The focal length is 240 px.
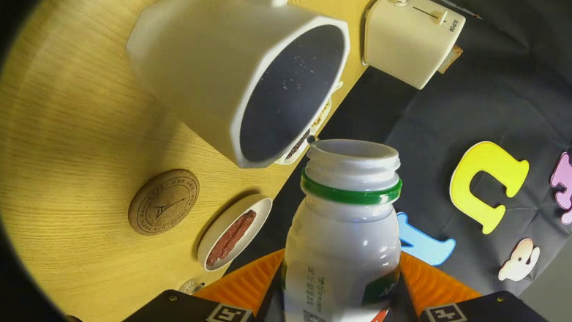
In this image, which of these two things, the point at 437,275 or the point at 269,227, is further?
the point at 269,227

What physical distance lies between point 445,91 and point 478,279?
78.2 centimetres

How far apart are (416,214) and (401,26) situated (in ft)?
1.94

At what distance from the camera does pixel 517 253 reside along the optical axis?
19.48 inches

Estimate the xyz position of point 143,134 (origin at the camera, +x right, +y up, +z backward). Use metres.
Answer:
(-0.107, 0.021, -0.153)

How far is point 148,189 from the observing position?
178 millimetres

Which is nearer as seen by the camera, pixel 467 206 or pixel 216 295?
pixel 216 295

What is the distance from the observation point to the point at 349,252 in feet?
0.26

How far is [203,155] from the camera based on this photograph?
0.24 meters

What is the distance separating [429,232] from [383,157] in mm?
714

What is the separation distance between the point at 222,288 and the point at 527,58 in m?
1.02

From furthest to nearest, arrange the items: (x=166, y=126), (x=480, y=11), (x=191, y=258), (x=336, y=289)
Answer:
1. (x=480, y=11)
2. (x=191, y=258)
3. (x=166, y=126)
4. (x=336, y=289)

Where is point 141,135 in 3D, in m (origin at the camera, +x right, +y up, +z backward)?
(-0.108, 0.020, -0.152)

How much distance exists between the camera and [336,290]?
0.08 m

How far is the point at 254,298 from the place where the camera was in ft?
0.29

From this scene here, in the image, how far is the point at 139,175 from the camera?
16.8cm

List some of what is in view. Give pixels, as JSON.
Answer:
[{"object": "white octagonal cup", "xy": [232, 75]}, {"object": "yellow wooden table", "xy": [78, 126]}]

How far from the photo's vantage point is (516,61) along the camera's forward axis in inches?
17.71
